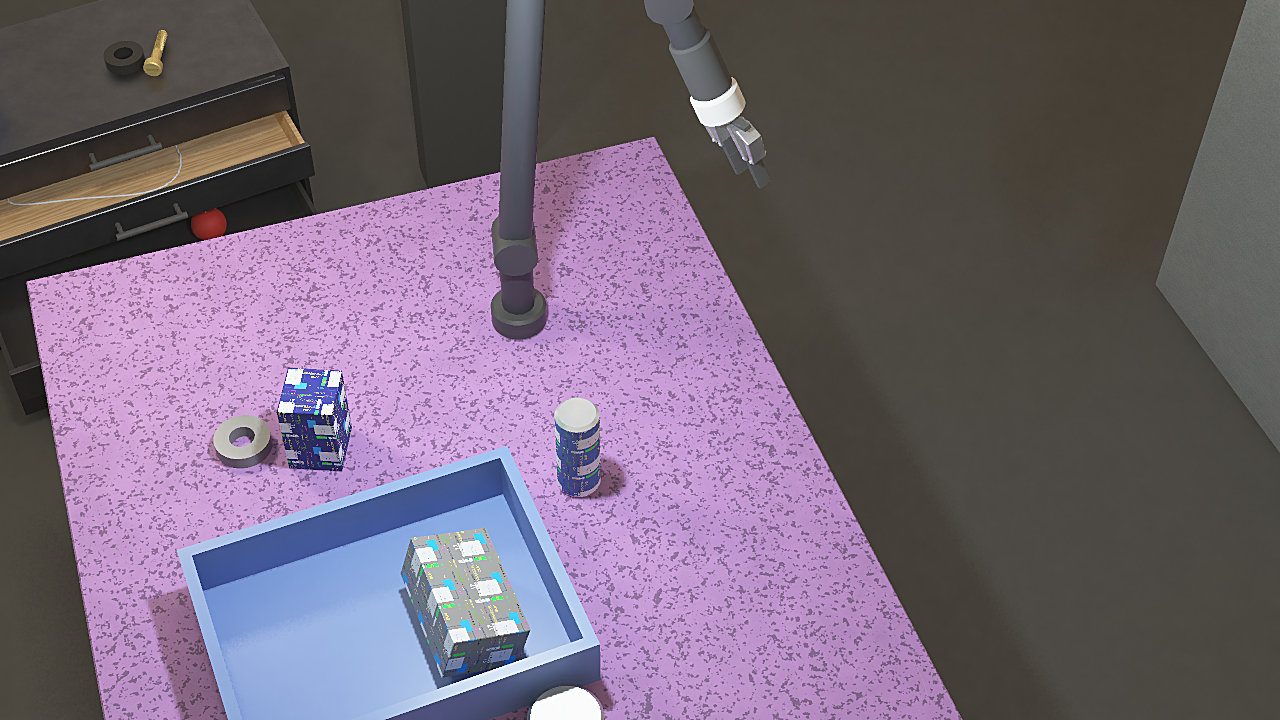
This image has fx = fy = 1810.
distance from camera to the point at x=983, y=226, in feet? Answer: 11.2 feet from the camera.
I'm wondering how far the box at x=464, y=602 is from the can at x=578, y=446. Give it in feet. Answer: They're about 0.8 feet apart.
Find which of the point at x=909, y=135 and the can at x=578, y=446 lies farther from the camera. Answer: The point at x=909, y=135 is deeper.
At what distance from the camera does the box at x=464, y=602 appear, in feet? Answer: 6.6 feet from the camera.
